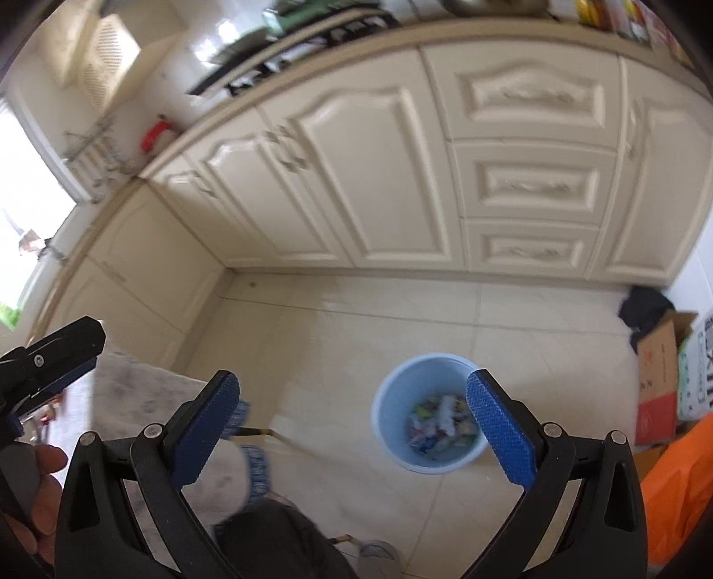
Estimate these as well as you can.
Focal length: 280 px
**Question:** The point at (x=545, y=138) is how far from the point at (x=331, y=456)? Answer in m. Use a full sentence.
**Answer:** The vector from the point at (x=331, y=456) to the point at (x=545, y=138) has a length of 0.986 meters.

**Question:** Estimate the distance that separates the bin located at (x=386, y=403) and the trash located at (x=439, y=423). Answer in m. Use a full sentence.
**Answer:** Taking depth into account, the bin located at (x=386, y=403) and the trash located at (x=439, y=423) are 0.193 meters apart.

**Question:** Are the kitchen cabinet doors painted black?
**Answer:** No.

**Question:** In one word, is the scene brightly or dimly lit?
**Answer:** Brightly

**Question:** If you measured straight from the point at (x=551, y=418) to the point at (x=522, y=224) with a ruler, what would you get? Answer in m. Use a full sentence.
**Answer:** Between the point at (x=551, y=418) and the point at (x=522, y=224), the distance is 0.537 meters.

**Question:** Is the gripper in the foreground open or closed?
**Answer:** It is open.

